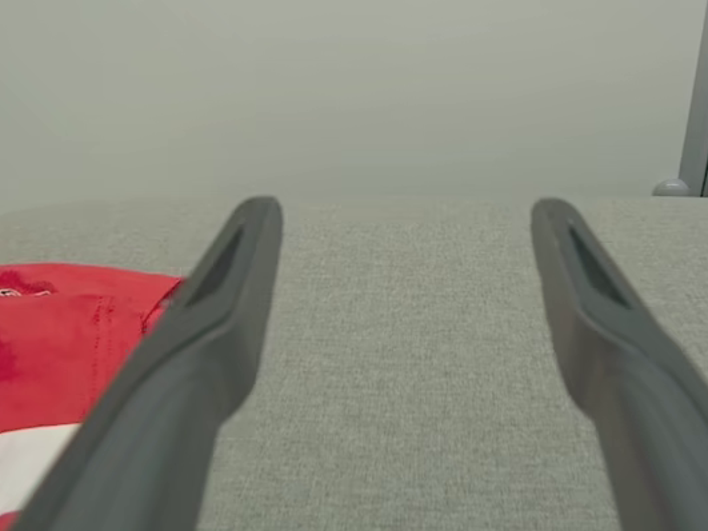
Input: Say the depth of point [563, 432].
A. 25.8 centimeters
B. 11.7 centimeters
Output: A.
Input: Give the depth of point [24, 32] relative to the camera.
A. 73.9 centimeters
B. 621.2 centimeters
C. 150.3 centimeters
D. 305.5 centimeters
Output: A.
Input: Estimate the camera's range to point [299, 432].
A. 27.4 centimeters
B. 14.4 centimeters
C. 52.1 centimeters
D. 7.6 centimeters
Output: A.
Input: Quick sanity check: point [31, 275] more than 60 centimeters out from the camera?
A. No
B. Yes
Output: A.
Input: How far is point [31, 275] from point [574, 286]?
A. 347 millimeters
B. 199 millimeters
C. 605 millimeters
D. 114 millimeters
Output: A.
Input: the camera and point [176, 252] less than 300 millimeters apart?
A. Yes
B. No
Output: B.
